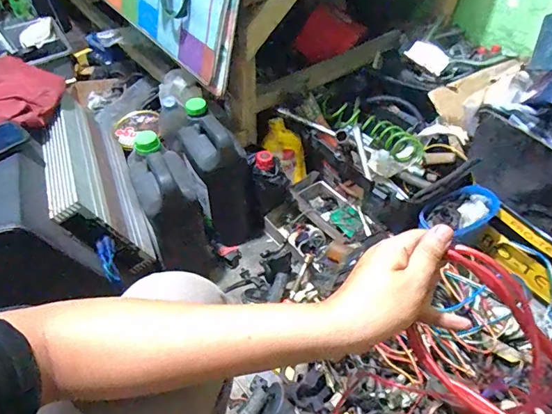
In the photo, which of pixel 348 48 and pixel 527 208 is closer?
pixel 527 208

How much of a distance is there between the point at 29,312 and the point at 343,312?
10.62 inches

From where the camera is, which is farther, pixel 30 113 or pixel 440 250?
pixel 30 113

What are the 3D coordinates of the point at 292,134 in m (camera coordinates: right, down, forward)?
(0.039, -0.178, 1.036)

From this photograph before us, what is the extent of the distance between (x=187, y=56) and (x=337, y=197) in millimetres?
485

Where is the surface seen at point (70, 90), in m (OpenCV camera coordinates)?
(-0.700, -0.399, 1.371)

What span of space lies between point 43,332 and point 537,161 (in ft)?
2.749

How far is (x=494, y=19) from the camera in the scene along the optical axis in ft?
3.646

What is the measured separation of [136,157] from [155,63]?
2.026 ft

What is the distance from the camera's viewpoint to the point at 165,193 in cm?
76.5

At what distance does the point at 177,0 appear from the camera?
83.4 cm

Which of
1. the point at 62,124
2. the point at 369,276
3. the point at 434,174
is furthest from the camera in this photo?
the point at 434,174

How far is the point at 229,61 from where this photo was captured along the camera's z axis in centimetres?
80.6

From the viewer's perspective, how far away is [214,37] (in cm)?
79.7

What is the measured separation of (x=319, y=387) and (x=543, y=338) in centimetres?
45.3

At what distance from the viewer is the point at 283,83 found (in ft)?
3.371

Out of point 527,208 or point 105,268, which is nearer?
point 105,268

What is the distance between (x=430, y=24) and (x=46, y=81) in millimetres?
950

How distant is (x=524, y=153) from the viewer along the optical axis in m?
0.818

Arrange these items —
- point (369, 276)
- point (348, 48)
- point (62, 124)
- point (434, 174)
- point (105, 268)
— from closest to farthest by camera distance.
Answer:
point (369, 276)
point (105, 268)
point (62, 124)
point (434, 174)
point (348, 48)

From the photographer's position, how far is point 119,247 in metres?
0.751

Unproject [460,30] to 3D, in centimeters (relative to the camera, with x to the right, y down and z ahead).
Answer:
(47.9, -46.3, 114.2)

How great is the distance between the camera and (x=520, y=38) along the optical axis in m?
1.098
